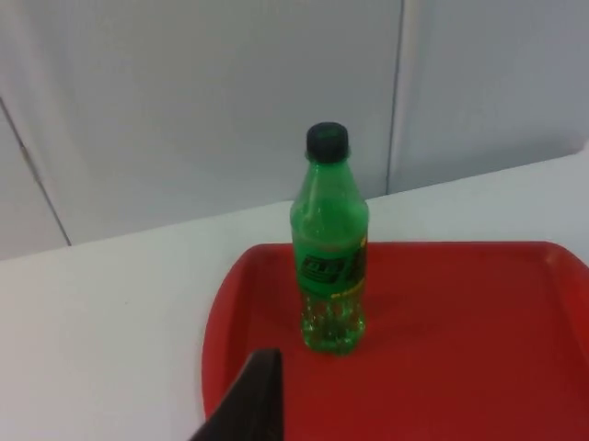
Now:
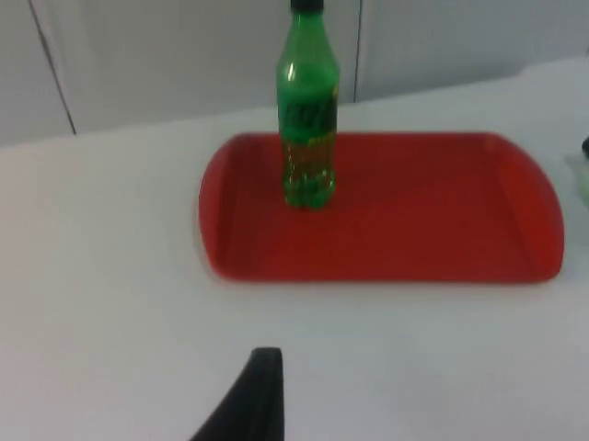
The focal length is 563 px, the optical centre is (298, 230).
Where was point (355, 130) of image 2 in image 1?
[389, 239]
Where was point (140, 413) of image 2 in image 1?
out of view
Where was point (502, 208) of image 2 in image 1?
[573, 356]
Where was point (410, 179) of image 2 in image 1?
[457, 310]
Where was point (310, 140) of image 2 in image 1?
[334, 291]
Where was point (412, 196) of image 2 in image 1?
[460, 335]
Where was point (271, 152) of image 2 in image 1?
[289, 267]
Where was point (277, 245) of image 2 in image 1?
[295, 412]
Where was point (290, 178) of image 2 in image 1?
[310, 325]
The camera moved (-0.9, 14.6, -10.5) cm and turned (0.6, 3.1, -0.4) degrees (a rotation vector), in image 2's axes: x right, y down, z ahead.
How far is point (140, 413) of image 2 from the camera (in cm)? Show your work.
In image 1: out of view, so can't triangulate
Depth by eye ≈ 45.5 cm
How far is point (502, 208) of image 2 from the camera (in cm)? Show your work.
In image 1: (573, 356)
Lens distortion: small
Without the rotation = (573, 356) rotated by (-0.6, -3.1, 0.4) degrees = (536, 361)
Shift in y = 361 - 208 = 153 px
Pixels from centre = 361 - 230 = 131 px
Depth = (focal length * move down - pixels from centre * move ahead) / shift = (563 * 14.6 - 131 * (-10.5)) / 153 = (8219.8 - (-1375.5)) / 153 = 9595.3 / 153 = 62.7 cm
